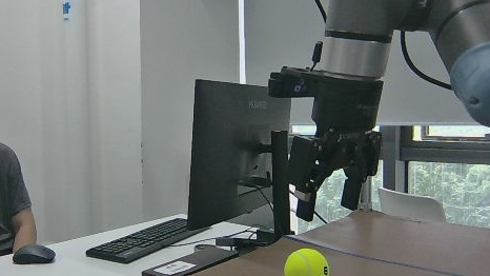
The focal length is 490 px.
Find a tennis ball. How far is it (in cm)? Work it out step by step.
Position in the image: (307, 268)
Edges: (284, 271), (328, 271)
Size in pixels = 328 - 284 = 44 px
Real size ≈ 6.6 cm
Distance = focal length * real size / size in pixels = 490 * 6.6 / 44 = 73.5 cm
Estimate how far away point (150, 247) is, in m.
1.328
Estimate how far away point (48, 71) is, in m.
2.643
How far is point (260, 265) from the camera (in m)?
0.880
